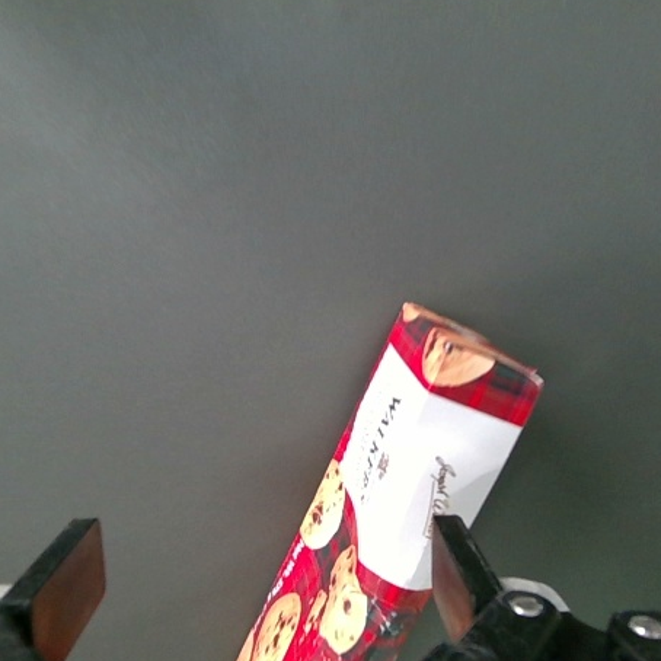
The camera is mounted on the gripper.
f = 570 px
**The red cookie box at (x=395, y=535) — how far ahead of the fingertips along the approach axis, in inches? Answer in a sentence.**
The red cookie box at (x=395, y=535) lies ahead of the gripper tips, along the gripper axis, by 1.7 inches.

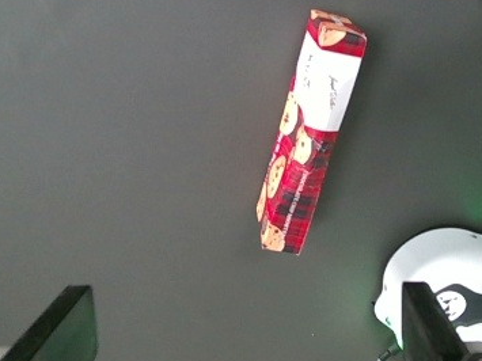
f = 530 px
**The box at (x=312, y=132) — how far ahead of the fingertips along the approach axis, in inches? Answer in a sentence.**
The box at (x=312, y=132) lies ahead of the gripper tips, along the gripper axis, by 13.0 inches.

